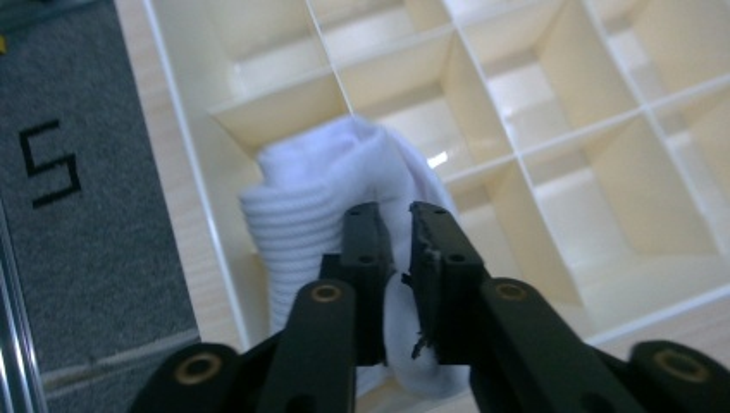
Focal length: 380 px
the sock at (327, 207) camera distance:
9.9 cm
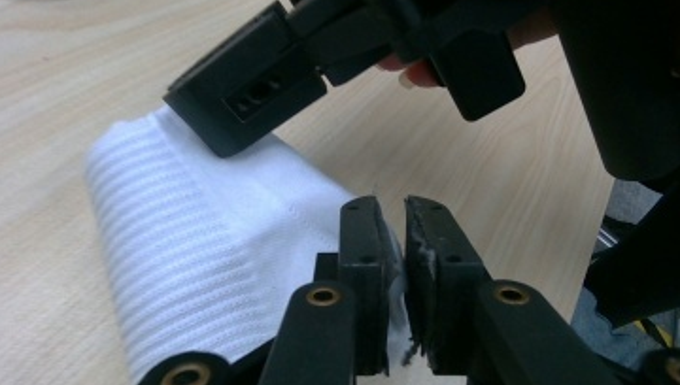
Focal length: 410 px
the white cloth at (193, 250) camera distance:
9.1 cm
